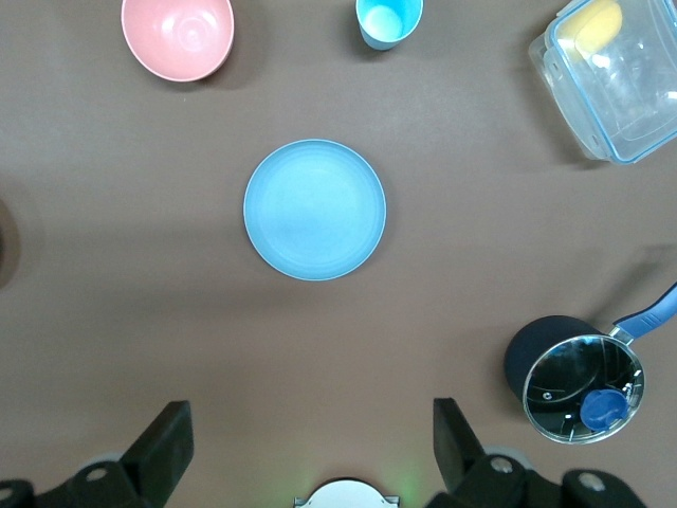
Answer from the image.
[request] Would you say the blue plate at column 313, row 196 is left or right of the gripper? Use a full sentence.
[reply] Measured against the claw, the blue plate at column 313, row 196 lies left.
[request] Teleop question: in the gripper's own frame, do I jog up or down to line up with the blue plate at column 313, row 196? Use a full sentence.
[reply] In the gripper frame, the vertical direction toward the blue plate at column 313, row 196 is up.
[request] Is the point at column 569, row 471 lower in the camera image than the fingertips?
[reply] Yes.
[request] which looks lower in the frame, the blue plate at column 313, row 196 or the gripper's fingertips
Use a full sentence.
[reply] In the frame, the gripper's fingertips appear lower than the blue plate at column 313, row 196.
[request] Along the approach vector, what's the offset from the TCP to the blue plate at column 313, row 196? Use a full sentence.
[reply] The blue plate at column 313, row 196 lies ahead of the gripper tips, along the gripper axis, by 437 mm.
